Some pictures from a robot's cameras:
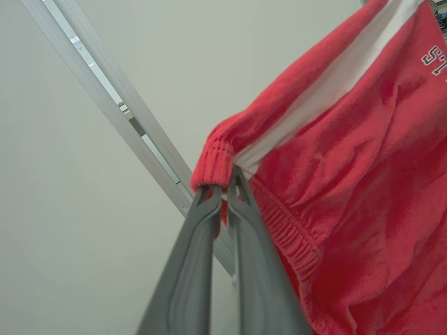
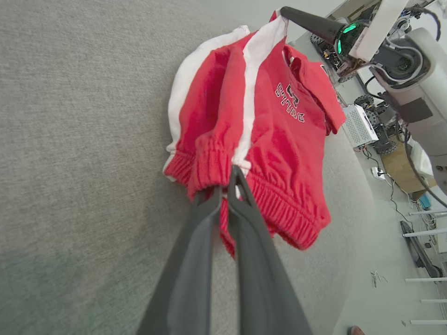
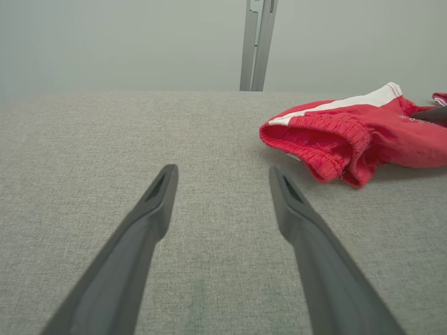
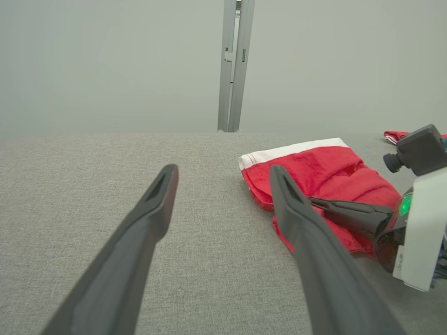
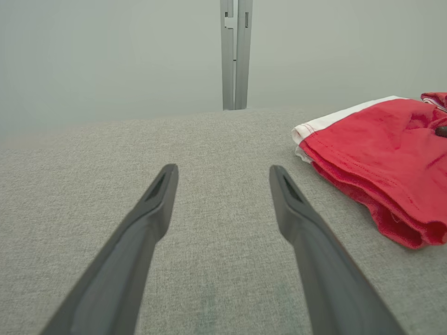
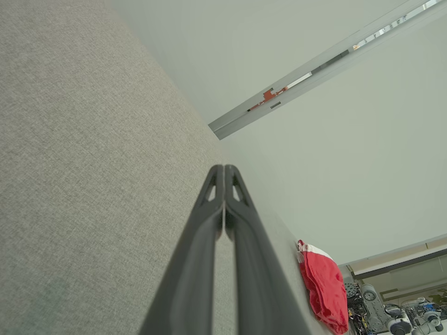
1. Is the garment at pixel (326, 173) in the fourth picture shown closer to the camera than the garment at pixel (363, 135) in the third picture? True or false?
false
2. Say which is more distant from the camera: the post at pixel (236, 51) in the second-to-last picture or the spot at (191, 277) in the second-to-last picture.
the post at pixel (236, 51) in the second-to-last picture
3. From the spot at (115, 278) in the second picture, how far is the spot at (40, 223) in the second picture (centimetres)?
4.7 centimeters
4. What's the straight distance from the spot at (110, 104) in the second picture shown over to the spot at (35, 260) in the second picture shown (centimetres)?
10.2 centimeters
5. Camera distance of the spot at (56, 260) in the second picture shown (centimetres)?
10.4 centimeters
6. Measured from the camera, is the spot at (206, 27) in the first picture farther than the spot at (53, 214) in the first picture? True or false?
true
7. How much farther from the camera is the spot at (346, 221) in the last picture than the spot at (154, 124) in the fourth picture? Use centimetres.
25.3 centimeters
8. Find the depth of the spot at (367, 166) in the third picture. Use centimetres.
22.0 centimeters
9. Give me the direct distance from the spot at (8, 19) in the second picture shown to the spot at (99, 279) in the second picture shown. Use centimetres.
16.6 centimeters
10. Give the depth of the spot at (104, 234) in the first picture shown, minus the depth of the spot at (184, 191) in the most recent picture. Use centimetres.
18.7 centimeters
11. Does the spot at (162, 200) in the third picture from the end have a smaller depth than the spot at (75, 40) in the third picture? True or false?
true
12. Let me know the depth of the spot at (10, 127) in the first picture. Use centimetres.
38.5 centimeters
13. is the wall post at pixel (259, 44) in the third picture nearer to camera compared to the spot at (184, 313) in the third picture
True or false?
false
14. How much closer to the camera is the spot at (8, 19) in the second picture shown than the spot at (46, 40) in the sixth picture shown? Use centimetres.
8.6 centimeters
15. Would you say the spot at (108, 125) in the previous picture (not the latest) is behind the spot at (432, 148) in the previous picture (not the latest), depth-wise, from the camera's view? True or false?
true
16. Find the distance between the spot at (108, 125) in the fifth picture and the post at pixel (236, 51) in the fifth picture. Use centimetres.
41.7 centimeters
